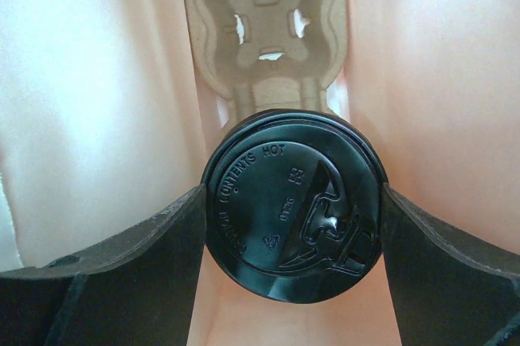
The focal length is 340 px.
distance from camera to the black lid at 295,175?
Roughly 0.139 m.
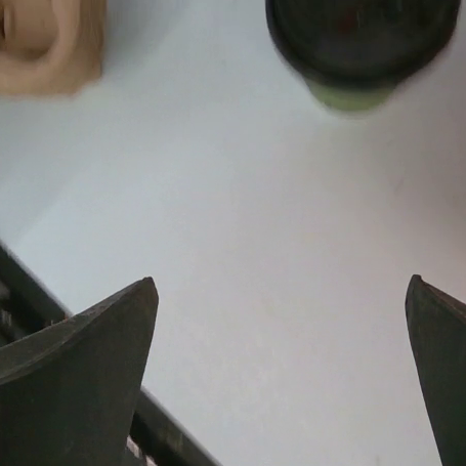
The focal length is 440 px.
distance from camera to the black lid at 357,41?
Roughly 0.195 m.
